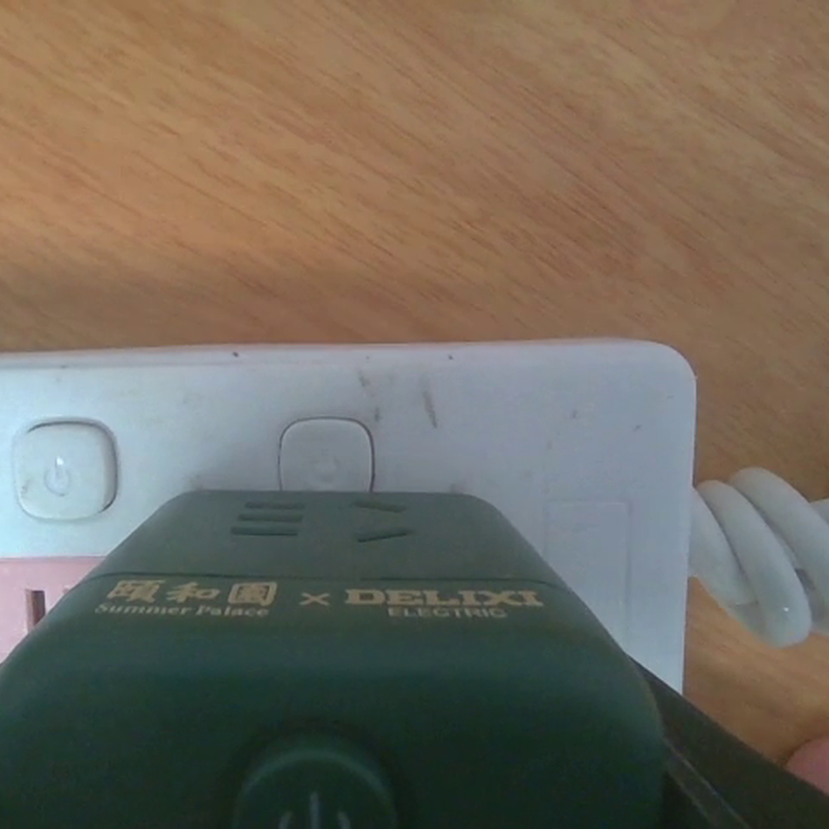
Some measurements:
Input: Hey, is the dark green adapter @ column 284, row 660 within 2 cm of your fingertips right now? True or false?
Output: False
